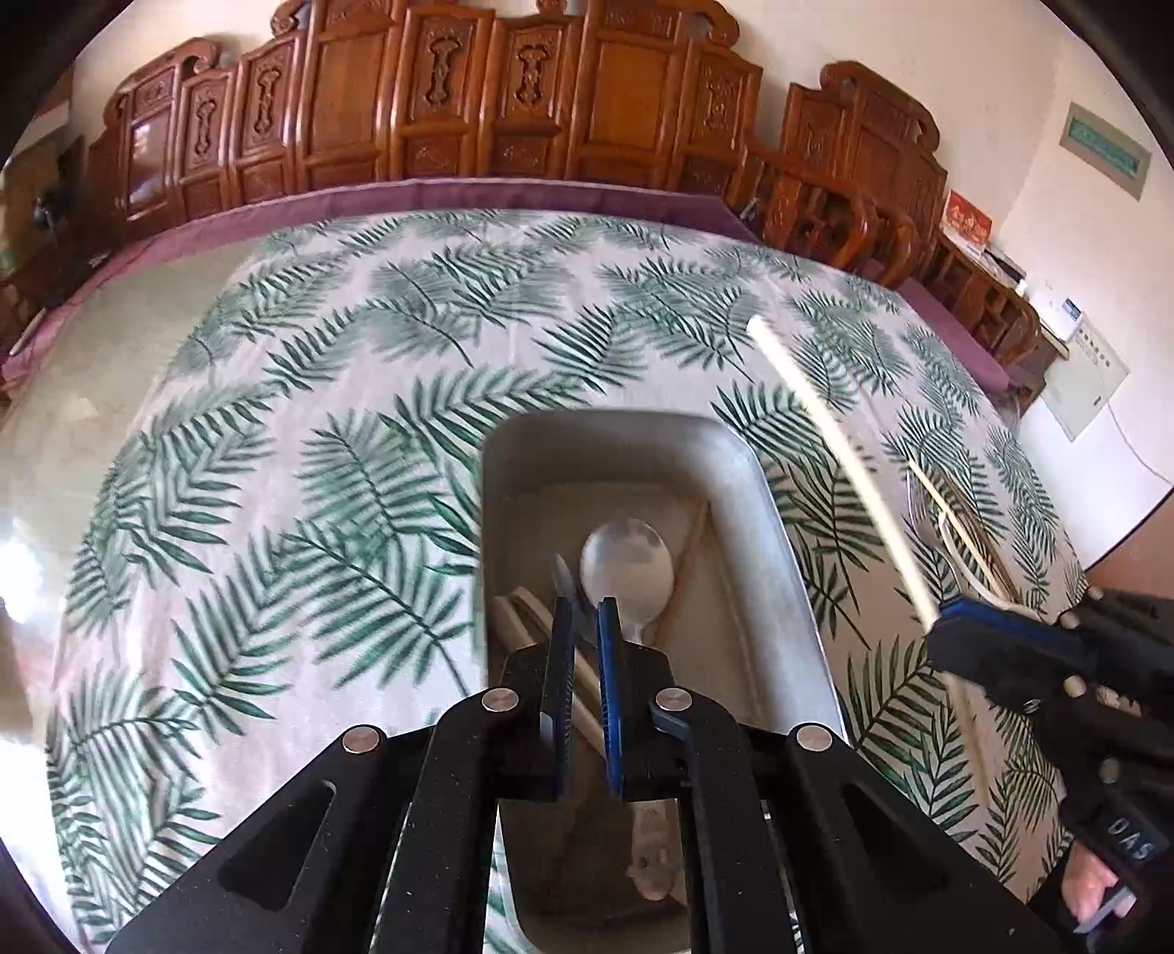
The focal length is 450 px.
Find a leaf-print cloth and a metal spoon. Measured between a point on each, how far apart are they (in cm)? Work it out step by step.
Leaf-print cloth: pixel (275, 581), depth ≈ 17.6 cm
Metal spoon: pixel (625, 561), depth ≈ 19.1 cm
Difference in the image plane ≈ 16.5 cm
Depth difference = 19.1 - 17.6 = 1.5 cm
Straight-line distance = √(difference in the image plane² + depth difference²) = √(16.5² + 1.5²) = 16.6 cm
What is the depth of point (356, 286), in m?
0.323
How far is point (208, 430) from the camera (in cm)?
21.6
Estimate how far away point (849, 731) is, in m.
0.177
